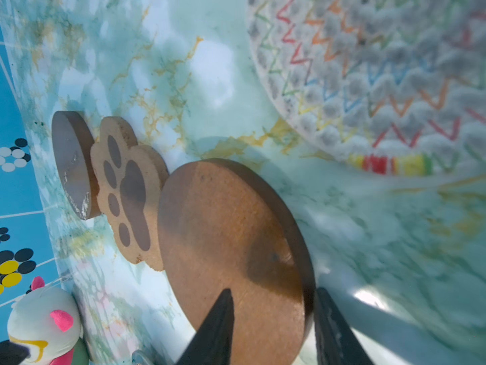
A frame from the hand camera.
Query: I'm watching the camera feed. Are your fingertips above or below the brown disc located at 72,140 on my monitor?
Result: Below.
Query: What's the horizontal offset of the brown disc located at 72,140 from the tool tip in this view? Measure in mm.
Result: 191 mm to the left.
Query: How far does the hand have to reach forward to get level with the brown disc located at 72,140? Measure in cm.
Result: 14.5 cm.
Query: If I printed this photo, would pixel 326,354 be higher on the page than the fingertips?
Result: No.
